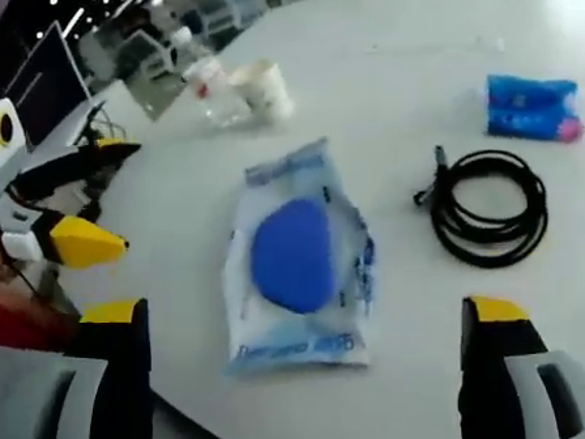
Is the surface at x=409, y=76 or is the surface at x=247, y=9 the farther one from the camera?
The surface at x=247, y=9
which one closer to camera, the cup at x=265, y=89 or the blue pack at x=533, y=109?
The blue pack
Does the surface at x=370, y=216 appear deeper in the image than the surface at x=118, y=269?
Nope
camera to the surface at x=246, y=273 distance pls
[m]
0.243 metres
